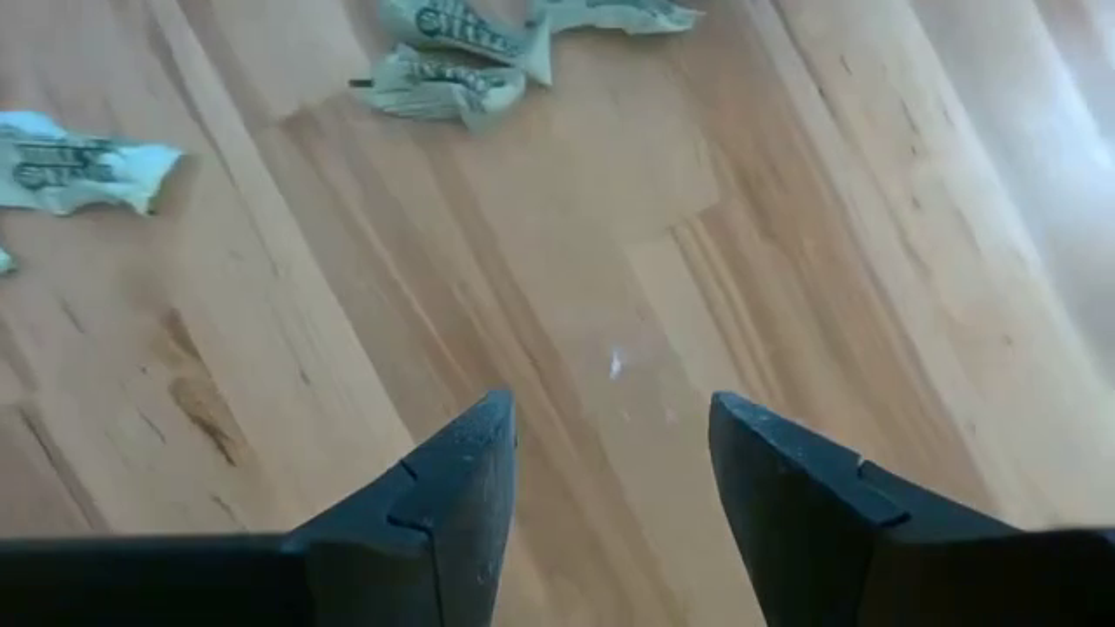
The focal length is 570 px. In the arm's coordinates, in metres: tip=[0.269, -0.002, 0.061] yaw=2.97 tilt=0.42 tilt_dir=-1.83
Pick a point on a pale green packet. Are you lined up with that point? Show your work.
Pale green packet: at (67, 171)
Spot straight below the gripper: (590, 384)
Error right in the picture ≈ -0.159 m
Error up in the picture ≈ 0.064 m
Picture right, in the arm's axes = (cos(yaw), sin(yaw)) = (cos(2.97), sin(2.97)) = (-0.985, 0.171)
Picture up, in the arm's axes = (-sin(yaw), cos(yaw)) = (-0.171, -0.985)
Move = error right × picture right + error up × picture up = -0.159 × (-0.985, 0.171) + 0.064 × (-0.171, -0.985) = (0.146, -0.090) m
Target = tip + move = (0.269, -0.002) + (0.146, -0.090) = (0.415, -0.092) m
Distance to move = √(0.146² + (-0.090)²) = 0.172 m
Lined up (within 0.02 m)? 0.172 ≥ 0.02, so no
